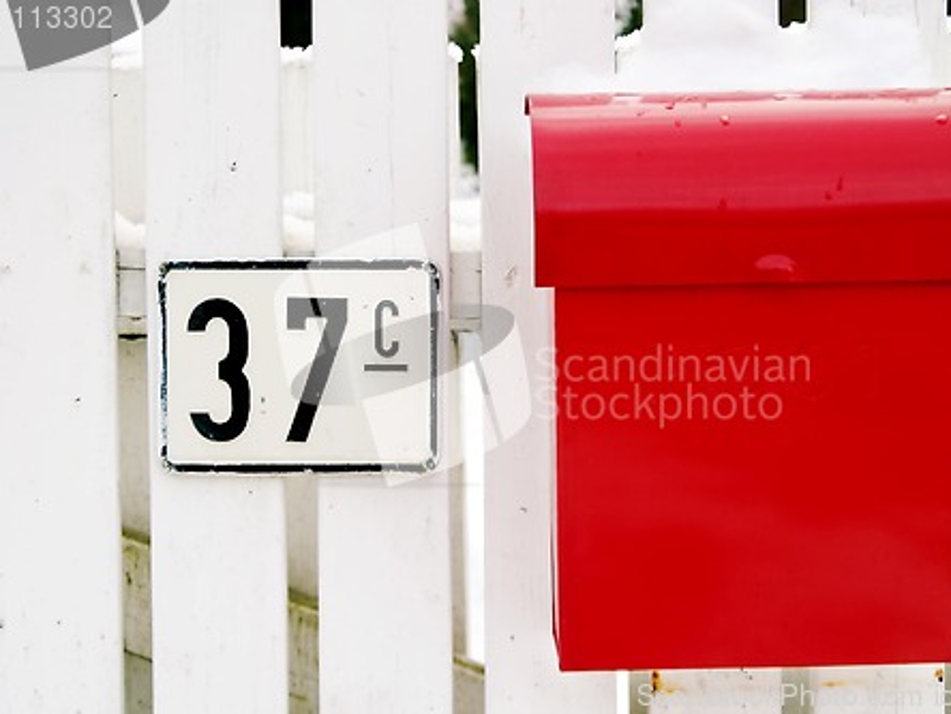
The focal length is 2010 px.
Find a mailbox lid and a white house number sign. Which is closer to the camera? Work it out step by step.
Mailbox lid: at (770, 187), depth: about 147.1 cm
White house number sign: at (300, 365), depth: about 162.0 cm
Compare the depths: 147.1 < 162.0
Answer: mailbox lid
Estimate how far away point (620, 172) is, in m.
1.475
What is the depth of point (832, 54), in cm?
163.4
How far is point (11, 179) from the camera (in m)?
1.656
